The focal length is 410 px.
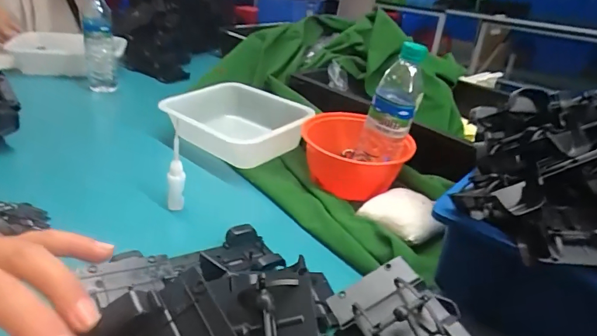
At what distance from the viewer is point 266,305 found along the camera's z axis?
21.4cm

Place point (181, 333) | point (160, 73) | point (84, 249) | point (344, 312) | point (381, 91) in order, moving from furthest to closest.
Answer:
point (160, 73)
point (381, 91)
point (344, 312)
point (84, 249)
point (181, 333)

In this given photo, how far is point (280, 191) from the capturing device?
0.606 metres

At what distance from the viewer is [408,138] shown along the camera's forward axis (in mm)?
611

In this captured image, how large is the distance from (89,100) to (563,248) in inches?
34.95

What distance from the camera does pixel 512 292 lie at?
0.356 m

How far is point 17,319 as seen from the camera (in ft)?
0.576

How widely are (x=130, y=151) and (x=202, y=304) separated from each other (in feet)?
2.121

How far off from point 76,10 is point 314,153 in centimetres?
83.5

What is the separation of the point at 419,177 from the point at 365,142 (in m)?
0.121

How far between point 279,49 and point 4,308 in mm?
832

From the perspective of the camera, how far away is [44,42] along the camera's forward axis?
994 mm

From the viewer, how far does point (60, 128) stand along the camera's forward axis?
0.863 meters

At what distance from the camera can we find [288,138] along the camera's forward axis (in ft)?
2.165

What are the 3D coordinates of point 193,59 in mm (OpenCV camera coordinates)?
(-293, -302, 1150)

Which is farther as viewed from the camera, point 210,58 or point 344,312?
point 210,58

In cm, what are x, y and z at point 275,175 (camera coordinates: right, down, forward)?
(-3.7, 1.1, 66.0)

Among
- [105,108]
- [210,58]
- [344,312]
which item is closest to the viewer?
[344,312]

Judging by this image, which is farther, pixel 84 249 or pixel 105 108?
pixel 105 108

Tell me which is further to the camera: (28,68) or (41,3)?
(41,3)

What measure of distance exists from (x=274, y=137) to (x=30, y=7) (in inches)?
34.19

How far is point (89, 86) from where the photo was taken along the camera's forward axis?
88.8cm

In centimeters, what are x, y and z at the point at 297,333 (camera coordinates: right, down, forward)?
(-0.1, 8.6, 21.4)
